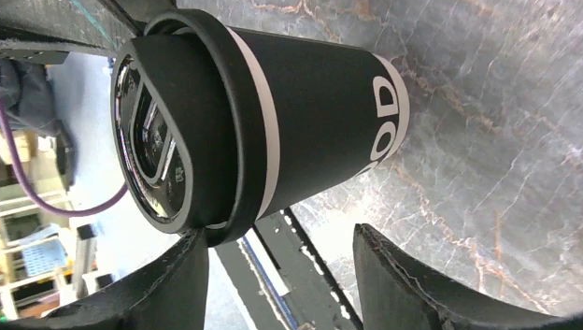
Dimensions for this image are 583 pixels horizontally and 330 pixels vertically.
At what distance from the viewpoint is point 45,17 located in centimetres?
15.7

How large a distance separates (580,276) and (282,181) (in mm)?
125

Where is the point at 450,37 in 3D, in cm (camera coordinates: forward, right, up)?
(18.0, 7.0, 5.5)

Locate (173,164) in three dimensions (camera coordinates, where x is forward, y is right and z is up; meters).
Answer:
(0.135, -0.039, 0.000)

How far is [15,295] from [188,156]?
12.837 feet

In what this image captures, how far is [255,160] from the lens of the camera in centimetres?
12.3

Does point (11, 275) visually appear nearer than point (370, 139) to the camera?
No

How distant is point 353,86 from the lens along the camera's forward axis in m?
0.159

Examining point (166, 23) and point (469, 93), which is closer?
point (166, 23)

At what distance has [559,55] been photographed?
150mm

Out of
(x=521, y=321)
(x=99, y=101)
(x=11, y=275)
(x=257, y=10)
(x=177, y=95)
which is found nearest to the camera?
(x=521, y=321)

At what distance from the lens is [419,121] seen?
19.8 cm

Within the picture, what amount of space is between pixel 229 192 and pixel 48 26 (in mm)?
103

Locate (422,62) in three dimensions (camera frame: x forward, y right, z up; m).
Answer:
(0.192, 0.061, 0.048)

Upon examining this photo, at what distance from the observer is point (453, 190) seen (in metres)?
0.190

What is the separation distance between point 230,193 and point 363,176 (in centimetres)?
11.8

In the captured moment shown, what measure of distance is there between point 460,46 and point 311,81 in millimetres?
78

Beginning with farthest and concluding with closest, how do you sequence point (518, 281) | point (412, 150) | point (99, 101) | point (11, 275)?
1. point (11, 275)
2. point (99, 101)
3. point (412, 150)
4. point (518, 281)

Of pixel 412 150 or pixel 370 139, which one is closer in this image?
pixel 370 139

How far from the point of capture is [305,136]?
5.36 inches

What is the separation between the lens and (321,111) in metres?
0.142

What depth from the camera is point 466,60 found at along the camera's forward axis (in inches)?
6.93

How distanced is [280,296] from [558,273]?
0.662 ft
